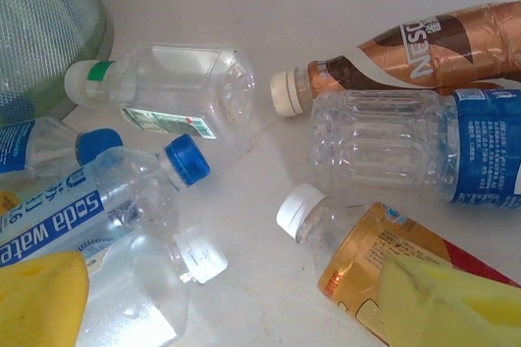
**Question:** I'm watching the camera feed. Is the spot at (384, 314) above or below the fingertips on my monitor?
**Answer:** Below

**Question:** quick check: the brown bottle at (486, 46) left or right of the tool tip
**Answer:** Right

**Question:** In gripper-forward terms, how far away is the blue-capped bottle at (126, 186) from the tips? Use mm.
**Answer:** About 129 millimeters

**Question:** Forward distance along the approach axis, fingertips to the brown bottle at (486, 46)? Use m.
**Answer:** About 0.143 meters

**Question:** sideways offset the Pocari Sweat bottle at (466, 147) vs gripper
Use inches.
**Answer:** Right by 4.4 inches

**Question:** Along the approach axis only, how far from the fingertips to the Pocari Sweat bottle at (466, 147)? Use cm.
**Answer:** About 9.4 centimeters

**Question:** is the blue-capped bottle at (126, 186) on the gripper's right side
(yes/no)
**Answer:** No

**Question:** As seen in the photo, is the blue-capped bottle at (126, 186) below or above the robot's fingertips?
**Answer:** Above

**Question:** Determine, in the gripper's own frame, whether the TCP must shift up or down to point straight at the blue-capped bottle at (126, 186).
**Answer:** Down

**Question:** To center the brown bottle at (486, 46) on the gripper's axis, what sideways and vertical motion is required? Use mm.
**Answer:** Right by 140 millimeters / up by 21 millimeters

